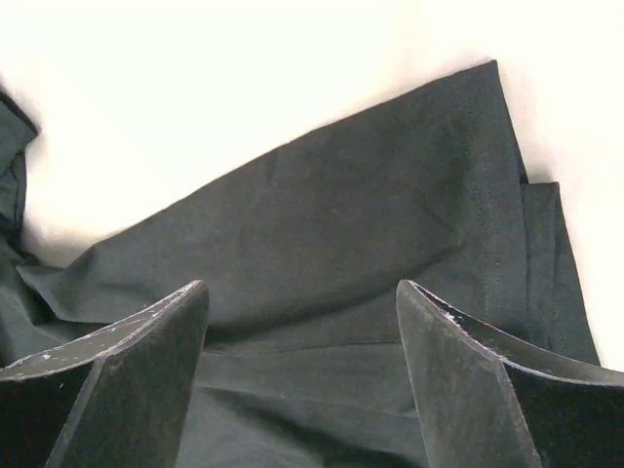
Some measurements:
**Question:** How far left or right should I steer the arm to line up with the black cloth located at (410, 189)?
A. right by 2.3 inches B. left by 2.3 inches
**Answer:** A. right by 2.3 inches

**Question:** How far must you still advance to be level with the black cloth located at (410, 189)?
A. 3.0 inches B. 6.5 inches
**Answer:** A. 3.0 inches

